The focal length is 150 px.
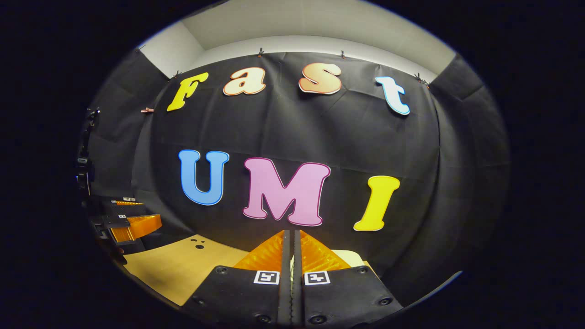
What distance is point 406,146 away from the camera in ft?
1.640

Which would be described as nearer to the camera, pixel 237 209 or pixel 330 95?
pixel 330 95

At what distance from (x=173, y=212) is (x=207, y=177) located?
1.383ft

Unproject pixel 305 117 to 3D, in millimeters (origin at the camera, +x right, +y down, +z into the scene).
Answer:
(48, -234, 555)

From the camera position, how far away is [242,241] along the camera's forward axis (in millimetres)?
660

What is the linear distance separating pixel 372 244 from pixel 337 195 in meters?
0.372

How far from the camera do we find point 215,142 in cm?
57.6

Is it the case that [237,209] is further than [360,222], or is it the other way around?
[237,209]

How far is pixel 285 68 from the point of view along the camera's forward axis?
59.4 cm

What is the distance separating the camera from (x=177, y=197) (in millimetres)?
593

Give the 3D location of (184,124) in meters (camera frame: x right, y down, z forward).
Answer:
(-0.517, -0.243, 0.528)

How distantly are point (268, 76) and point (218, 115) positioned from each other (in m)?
0.328

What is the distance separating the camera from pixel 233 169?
575 millimetres

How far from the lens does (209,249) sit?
0.607 m

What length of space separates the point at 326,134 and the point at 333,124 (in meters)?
0.058

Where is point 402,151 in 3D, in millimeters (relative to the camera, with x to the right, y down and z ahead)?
(472, -85, 502)

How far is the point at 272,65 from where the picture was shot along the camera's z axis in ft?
1.977

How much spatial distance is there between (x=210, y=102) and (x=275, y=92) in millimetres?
322

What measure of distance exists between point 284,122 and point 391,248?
2.912ft

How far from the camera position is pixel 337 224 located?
558mm
